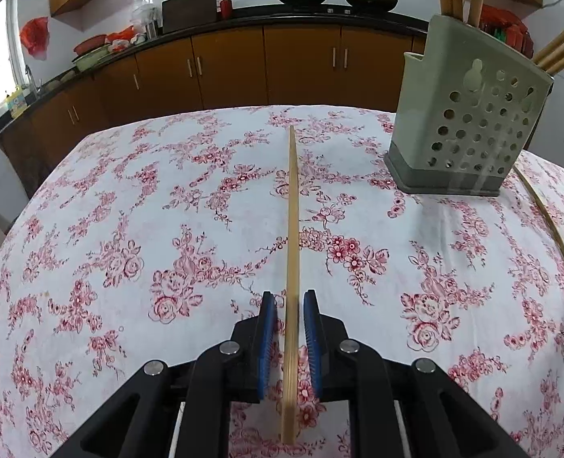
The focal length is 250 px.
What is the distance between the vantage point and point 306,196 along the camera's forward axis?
185 millimetres

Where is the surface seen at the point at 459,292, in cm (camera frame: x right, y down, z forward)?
(11.1, 3.9, 12.4)

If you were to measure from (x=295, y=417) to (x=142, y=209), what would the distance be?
0.188 meters

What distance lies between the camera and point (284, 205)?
0.179m

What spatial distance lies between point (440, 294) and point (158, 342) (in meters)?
0.167

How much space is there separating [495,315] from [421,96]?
155mm

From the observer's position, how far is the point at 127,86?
1135 millimetres

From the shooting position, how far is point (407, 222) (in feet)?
0.538

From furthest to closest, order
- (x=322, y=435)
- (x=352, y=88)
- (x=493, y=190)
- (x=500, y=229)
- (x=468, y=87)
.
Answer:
(x=352, y=88) > (x=493, y=190) > (x=500, y=229) > (x=468, y=87) > (x=322, y=435)

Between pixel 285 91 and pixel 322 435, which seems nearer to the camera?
pixel 322 435

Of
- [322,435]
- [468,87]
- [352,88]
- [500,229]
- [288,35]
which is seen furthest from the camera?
[352,88]

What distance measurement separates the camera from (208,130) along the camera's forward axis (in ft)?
0.863

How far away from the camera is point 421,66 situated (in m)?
0.122

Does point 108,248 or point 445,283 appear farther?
point 108,248

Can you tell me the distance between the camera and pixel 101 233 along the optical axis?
17.1 centimetres

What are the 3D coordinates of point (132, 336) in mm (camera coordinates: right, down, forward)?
(-88, 62, 116)

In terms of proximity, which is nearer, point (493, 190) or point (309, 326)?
point (309, 326)

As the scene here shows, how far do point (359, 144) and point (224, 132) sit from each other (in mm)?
145

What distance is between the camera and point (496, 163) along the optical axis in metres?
0.157

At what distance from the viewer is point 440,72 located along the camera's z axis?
109mm

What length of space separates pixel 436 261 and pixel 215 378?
0.146 metres

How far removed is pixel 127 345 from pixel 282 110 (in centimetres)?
29.0

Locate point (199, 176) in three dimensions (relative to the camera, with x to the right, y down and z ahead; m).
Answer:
(-0.073, -0.047, 0.209)
